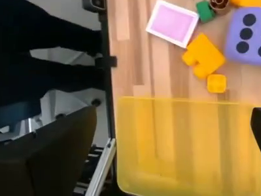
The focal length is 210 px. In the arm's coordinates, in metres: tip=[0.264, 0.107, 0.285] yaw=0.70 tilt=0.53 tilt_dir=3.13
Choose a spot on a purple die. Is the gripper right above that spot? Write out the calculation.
Purple die: at (258, 35)
Spot straight below the gripper: (228, 86)
Offset right in the picture ≈ 0.044 m
Offset up in the picture ≈ 0.075 m
Picture right, in the arm's axes = (cos(yaw), sin(yaw)) = (cos(0.70), sin(0.70)) = (0.765, 0.644)
Picture up, in the arm's axes = (-sin(yaw), cos(yaw)) = (-0.644, 0.765)
Move = offset right · picture right + offset up · picture up = 0.044 · (0.765, 0.644) + 0.075 · (-0.644, 0.765) = (-0.015, 0.086) m
New position = tip + move = (0.264, 0.107) + (-0.015, 0.086) = (0.249, 0.193) m
Distance to move = √((-0.015)² + 0.086²) = 0.087 m
Lined up (within 0.02 m)? 0.087 ≥ 0.02, so no
